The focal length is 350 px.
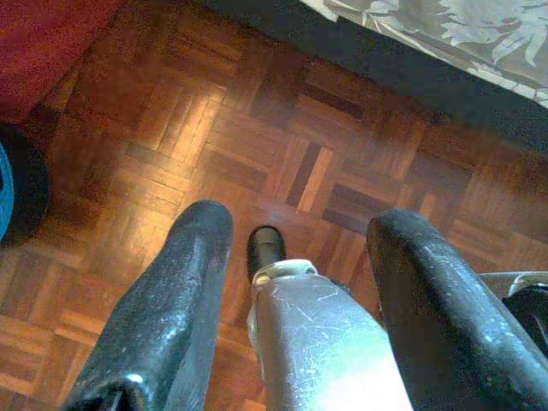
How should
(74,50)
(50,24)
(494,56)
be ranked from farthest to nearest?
(74,50) > (50,24) > (494,56)

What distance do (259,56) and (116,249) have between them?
1.480ft

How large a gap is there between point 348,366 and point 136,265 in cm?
59.5

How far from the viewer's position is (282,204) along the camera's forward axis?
67.4 centimetres

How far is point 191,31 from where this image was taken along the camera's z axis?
63.9 centimetres

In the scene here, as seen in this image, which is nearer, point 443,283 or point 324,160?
point 443,283

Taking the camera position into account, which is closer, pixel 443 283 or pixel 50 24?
pixel 443 283

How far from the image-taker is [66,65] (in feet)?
1.927

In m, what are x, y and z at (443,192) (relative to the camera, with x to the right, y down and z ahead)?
(0.338, -0.026, 0.703)

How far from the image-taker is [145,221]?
2.134ft

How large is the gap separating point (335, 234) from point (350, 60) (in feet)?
1.048

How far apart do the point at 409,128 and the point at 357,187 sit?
0.158 m

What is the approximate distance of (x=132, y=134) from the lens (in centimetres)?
64.1

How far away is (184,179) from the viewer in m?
0.654

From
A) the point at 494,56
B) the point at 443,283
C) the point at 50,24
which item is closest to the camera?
the point at 443,283

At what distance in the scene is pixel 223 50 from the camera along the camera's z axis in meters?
0.647

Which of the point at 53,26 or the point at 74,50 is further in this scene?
the point at 74,50

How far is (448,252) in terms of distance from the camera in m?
0.072

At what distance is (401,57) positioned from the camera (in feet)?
1.670

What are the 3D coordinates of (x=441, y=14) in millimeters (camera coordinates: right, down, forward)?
(189, -219, 396)

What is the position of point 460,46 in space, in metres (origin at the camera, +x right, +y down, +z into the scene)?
(0.229, -0.198, 0.432)

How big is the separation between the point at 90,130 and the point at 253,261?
38.3cm

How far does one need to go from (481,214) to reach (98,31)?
2.643ft
